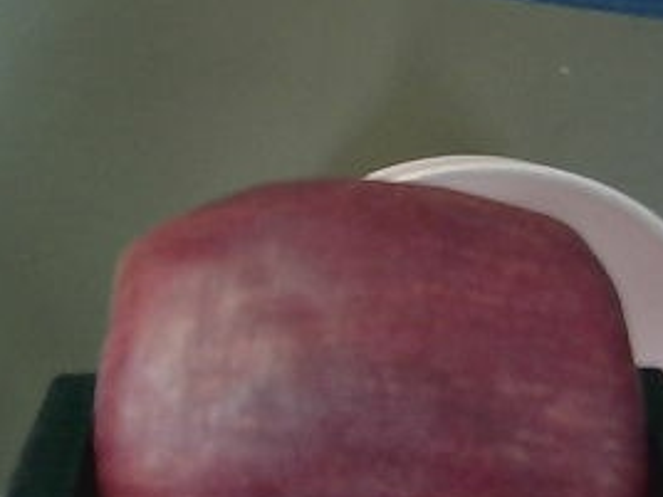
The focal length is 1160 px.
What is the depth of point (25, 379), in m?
0.299
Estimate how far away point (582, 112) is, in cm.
28.7
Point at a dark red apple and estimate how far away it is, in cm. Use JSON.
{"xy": [369, 441], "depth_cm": 12.2}
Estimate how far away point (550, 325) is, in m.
0.132
